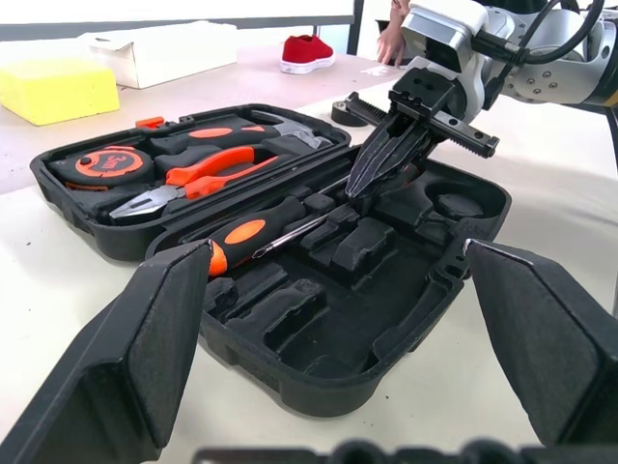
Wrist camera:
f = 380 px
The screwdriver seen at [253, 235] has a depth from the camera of 22.5cm.
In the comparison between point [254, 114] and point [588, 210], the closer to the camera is point [588, 210].
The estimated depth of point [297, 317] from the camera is 18.8cm.
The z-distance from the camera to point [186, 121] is 35.9cm.
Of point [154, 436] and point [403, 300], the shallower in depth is point [154, 436].
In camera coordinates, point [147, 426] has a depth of 6.6cm.
